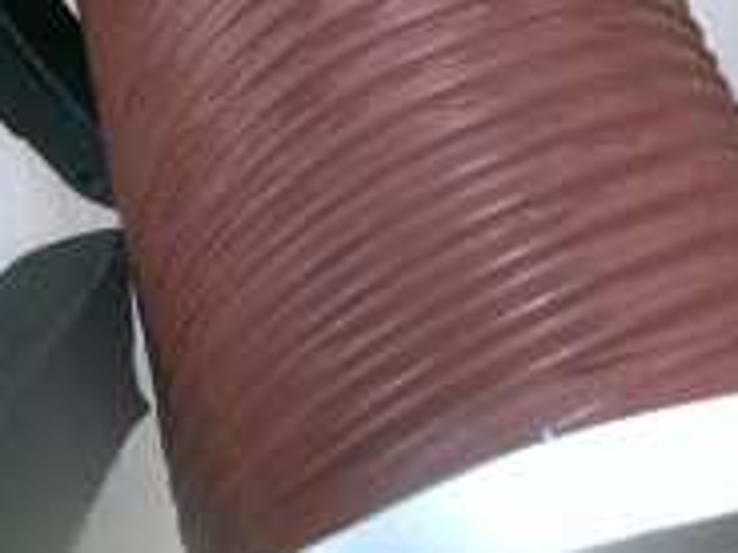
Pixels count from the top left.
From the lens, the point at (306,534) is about 2.5in away.
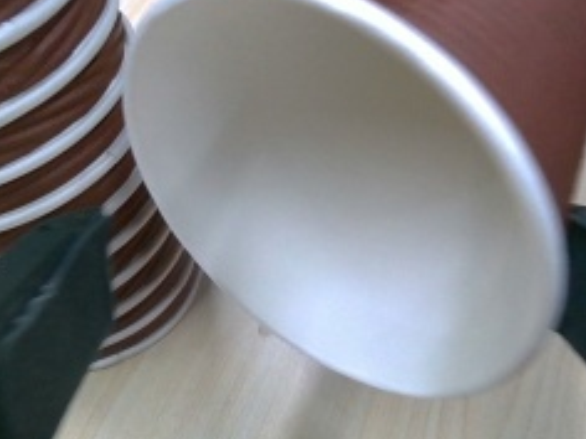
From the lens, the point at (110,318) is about 3.7in away.
